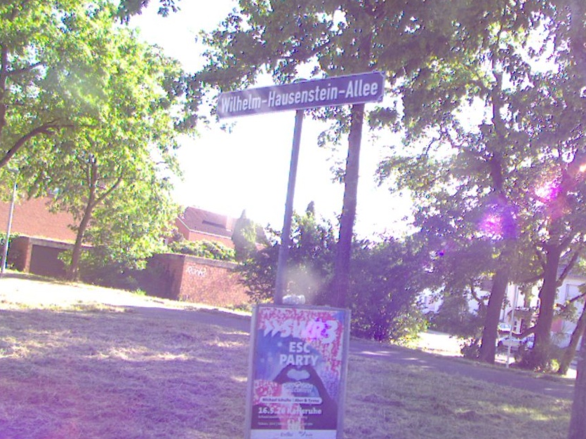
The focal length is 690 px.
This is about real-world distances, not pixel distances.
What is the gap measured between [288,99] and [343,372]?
1.82 meters

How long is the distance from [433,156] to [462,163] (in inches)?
42.4

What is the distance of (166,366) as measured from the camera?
9330 millimetres

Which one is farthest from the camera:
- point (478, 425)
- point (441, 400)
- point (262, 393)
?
point (441, 400)

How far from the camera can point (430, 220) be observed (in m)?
25.9

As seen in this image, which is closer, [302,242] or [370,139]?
[370,139]

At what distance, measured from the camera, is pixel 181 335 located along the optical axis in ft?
44.9

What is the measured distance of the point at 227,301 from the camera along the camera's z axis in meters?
35.3

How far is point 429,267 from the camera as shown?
96.3 ft

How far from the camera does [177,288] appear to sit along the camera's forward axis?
1314 inches

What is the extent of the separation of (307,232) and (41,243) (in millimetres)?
23233

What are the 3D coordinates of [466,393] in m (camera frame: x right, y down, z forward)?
(2.58, 2.49, 9.91)

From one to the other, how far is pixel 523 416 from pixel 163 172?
2348cm

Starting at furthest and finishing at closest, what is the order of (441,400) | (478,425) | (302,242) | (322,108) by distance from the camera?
(302,242) → (441,400) → (478,425) → (322,108)

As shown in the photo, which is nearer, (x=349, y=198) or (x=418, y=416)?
(x=418, y=416)

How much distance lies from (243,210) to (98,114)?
23.7m

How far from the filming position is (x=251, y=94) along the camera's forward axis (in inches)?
193

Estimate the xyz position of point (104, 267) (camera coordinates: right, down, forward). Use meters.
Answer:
(-8.58, 2.21, 33.24)

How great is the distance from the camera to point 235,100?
518cm

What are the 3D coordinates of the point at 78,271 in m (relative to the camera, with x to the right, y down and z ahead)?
(-9.32, 2.28, 31.82)

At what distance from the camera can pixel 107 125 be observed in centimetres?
2018

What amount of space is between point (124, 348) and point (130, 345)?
411 millimetres

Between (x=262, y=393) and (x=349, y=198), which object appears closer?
(x=262, y=393)
